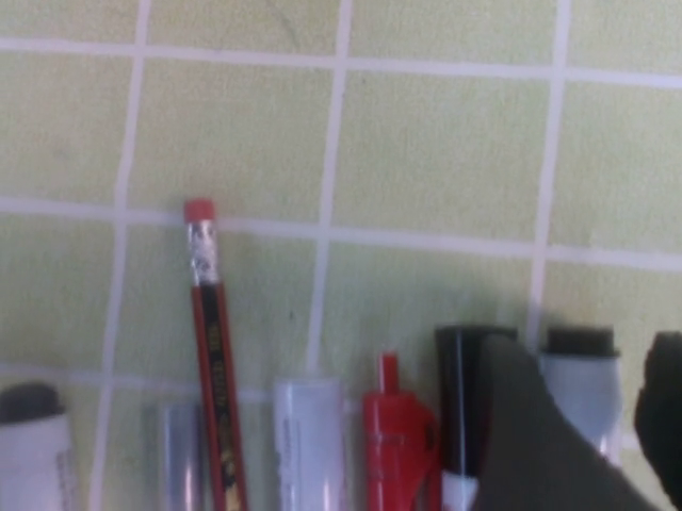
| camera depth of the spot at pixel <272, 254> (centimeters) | 15 |
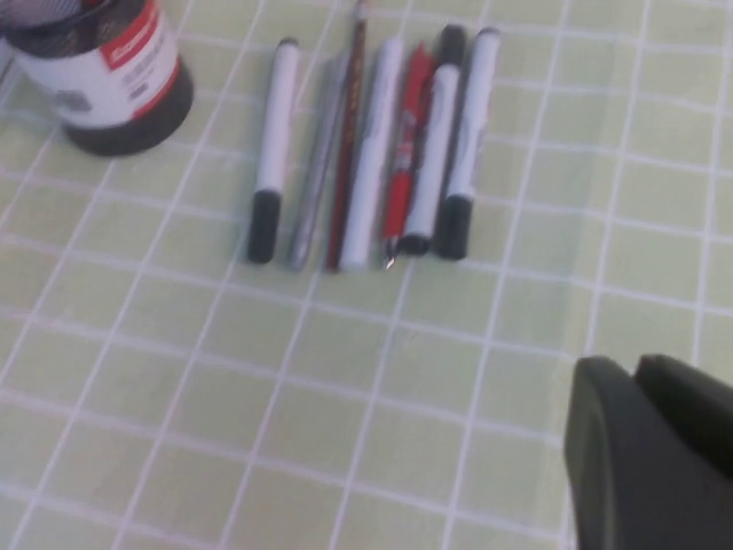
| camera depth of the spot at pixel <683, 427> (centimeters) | 9 |
